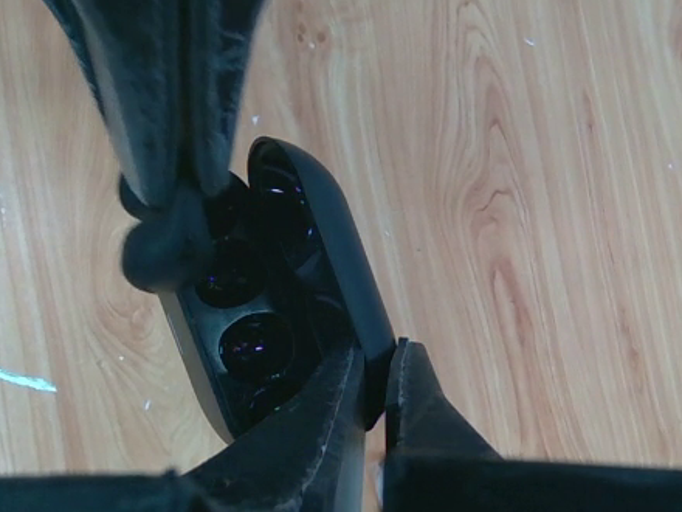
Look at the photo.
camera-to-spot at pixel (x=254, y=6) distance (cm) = 9
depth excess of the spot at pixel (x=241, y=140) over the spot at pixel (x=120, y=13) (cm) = 26
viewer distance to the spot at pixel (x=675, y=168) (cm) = 42
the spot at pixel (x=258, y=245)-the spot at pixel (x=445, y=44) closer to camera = spot at pixel (x=258, y=245)
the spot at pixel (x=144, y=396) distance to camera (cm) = 31
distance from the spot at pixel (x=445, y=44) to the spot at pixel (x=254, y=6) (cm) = 31
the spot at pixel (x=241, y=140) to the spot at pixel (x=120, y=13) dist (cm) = 26
